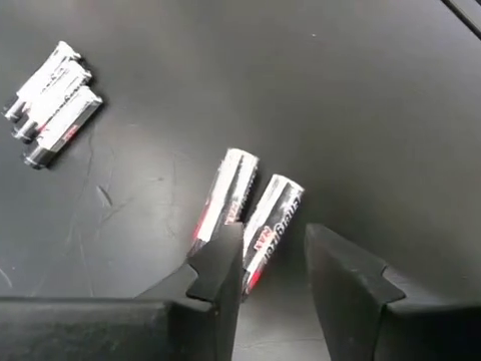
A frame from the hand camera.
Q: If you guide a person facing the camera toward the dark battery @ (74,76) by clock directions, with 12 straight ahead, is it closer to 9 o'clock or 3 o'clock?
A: 3 o'clock
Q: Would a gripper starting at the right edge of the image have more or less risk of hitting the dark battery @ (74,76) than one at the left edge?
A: Less
